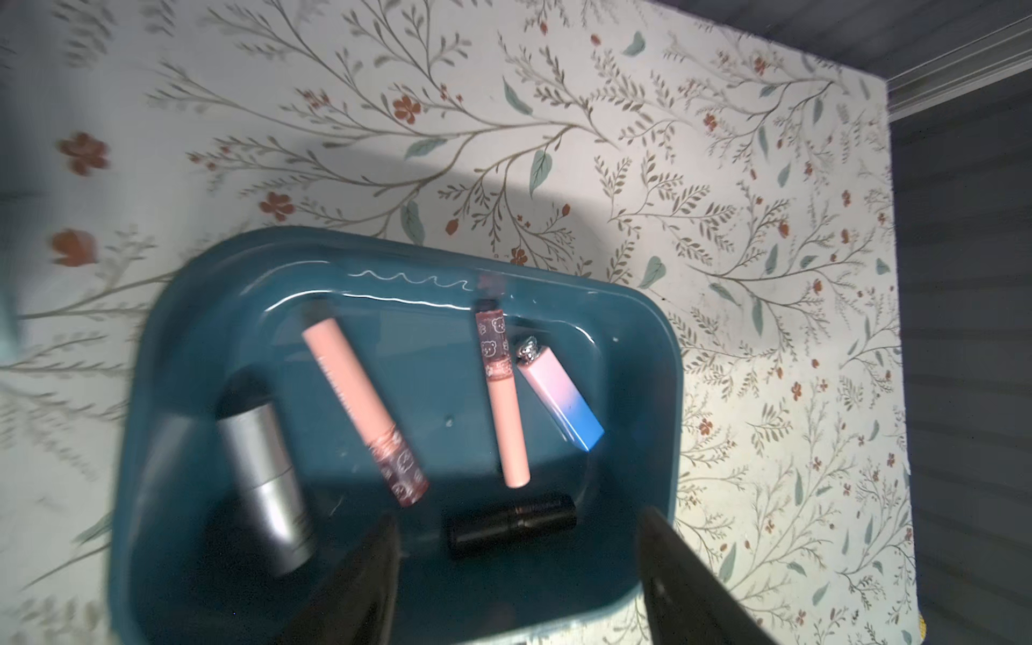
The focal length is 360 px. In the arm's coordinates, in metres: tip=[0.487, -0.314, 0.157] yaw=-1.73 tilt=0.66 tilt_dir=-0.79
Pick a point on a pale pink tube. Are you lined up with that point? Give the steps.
Pale pink tube: pixel (328, 343)
Spot straight below the gripper: (423, 424)
Error right in the image ≈ -0.050 m
Error up in the image ≈ 0.045 m
Image right, in the arm's axes = (cos(yaw), sin(yaw)) = (cos(-1.73), sin(-1.73)) = (-0.159, -0.987)
Image up, in the arm's axes = (-sin(yaw), cos(yaw)) = (0.987, -0.159)
Move = error right * image right + error up * image up = -0.050 * (-0.159, -0.987) + 0.045 * (0.987, -0.159) = (0.052, 0.042) m
Target = tip + move = (0.487, -0.314) + (0.052, 0.042) = (0.539, -0.272) m
Length of the move = sqrt(0.052^2 + 0.042^2) = 0.067 m
Lined up (within 0.02 m)? 0.067 >= 0.02, so no
